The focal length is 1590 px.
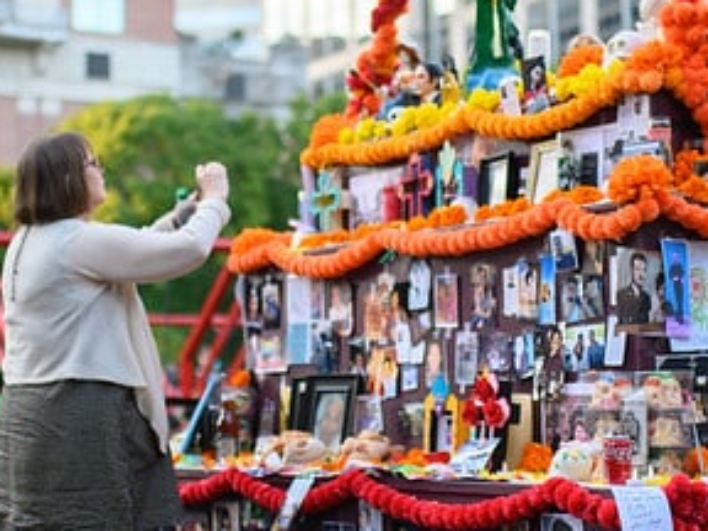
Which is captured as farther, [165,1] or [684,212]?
[165,1]

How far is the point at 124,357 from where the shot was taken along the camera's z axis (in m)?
5.34

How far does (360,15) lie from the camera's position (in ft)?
262

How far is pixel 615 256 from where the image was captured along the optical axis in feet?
17.1

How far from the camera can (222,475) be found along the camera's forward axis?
5.97 meters

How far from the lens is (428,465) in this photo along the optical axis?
5310mm

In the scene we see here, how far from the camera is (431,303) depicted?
6.11 meters

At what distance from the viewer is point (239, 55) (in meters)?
73.4

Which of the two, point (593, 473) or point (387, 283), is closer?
point (593, 473)

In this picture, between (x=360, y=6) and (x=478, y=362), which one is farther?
(x=360, y=6)

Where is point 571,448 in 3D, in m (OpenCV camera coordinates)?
(0.63, 0.53, 4.60)

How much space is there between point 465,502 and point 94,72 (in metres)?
61.0

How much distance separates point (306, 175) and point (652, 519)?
3.35 meters

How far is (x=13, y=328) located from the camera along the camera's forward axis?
17.7 feet

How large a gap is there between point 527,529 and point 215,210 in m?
1.62

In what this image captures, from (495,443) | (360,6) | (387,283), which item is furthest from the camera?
(360,6)

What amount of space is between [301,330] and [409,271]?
77 centimetres

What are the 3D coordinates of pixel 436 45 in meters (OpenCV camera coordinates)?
(3.66, -9.71, 70.57)

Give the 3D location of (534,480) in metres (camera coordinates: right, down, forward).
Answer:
(0.54, 0.65, 4.76)

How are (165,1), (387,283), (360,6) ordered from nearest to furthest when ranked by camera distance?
(387,283)
(165,1)
(360,6)

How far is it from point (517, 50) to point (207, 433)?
6.83ft

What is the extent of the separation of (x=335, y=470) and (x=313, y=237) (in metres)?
1.51

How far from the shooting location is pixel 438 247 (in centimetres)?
593
